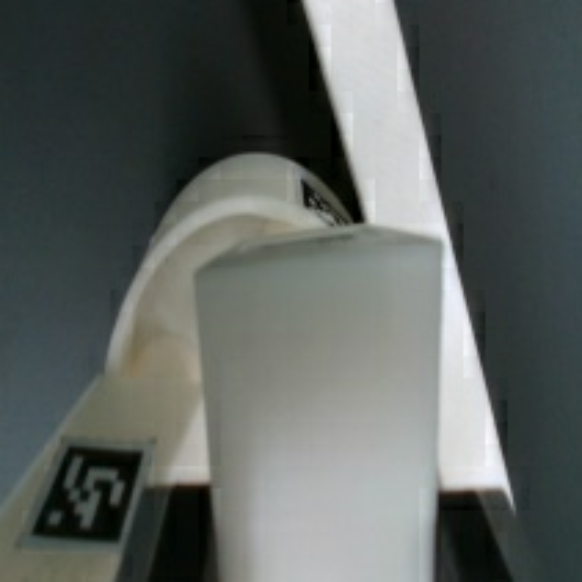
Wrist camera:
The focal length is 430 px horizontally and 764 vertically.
Q1. which one closer to camera, the point at [348, 136] or the point at [26, 335]?
A1. the point at [348, 136]

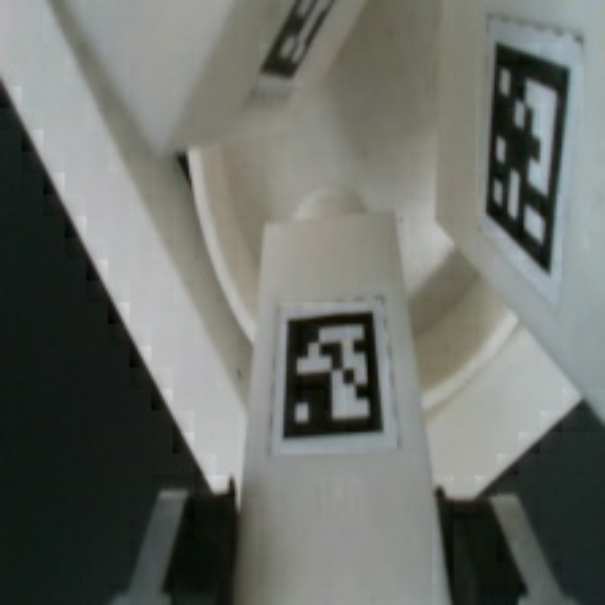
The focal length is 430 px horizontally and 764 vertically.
Q2. which one closer to camera, the point at [106, 179] or the point at [144, 482]?
A2. the point at [106, 179]

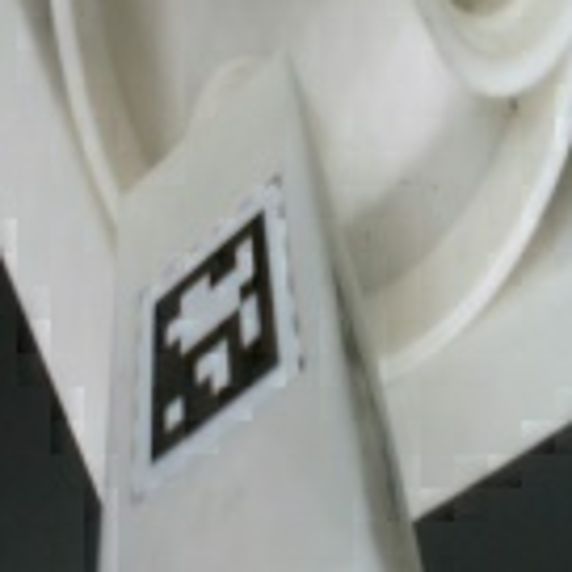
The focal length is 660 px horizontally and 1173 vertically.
Q3. which one closer to camera, the point at [485, 527] or the point at [119, 325]?
A3. the point at [119, 325]

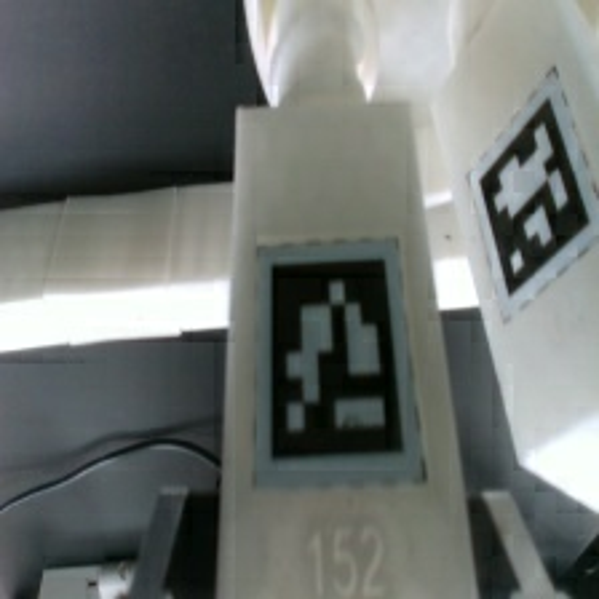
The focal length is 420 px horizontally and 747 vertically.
Q4. which one closer to camera, the point at [220, 399] or the point at [474, 169]?
A4. the point at [474, 169]

